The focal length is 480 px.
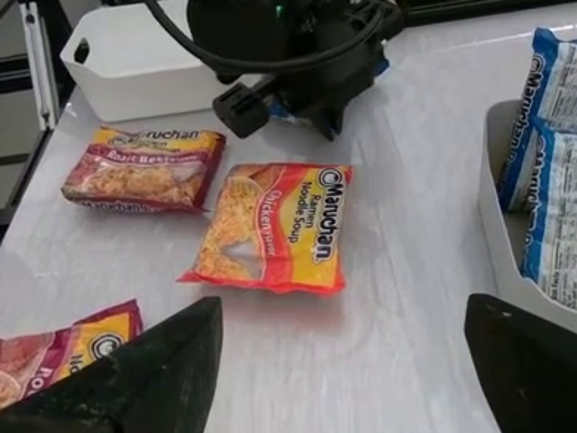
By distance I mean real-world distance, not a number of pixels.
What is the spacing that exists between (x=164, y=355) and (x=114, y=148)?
0.419 m

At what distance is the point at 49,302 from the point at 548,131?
15.45 inches

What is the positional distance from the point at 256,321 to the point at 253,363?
33mm

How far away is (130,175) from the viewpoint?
0.425 metres

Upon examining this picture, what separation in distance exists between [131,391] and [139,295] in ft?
1.093

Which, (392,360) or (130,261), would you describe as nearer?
(392,360)

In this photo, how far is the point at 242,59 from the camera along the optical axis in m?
0.316

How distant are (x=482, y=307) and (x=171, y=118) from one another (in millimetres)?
502

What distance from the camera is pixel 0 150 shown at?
212.6 cm

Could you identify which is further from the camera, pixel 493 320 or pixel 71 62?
pixel 71 62

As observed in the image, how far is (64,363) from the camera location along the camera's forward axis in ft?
1.001

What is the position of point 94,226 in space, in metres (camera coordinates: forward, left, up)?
(0.439, 0.177, -0.009)

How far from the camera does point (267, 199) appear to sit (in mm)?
389

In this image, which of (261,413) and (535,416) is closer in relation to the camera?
(535,416)

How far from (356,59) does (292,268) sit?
0.535ft

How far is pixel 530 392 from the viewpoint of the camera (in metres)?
0.079

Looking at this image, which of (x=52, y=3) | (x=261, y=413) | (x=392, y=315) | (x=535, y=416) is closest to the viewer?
(x=535, y=416)

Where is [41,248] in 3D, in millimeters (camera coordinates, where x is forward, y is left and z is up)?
(427, 220, -29)

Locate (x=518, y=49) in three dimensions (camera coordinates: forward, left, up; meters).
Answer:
(0.557, -0.270, 0.195)

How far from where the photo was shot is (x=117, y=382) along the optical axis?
0.065 metres

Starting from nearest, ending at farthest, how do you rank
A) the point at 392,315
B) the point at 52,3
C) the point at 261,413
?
the point at 261,413, the point at 392,315, the point at 52,3

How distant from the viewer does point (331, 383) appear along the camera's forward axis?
30.8 cm

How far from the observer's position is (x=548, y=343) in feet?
0.253
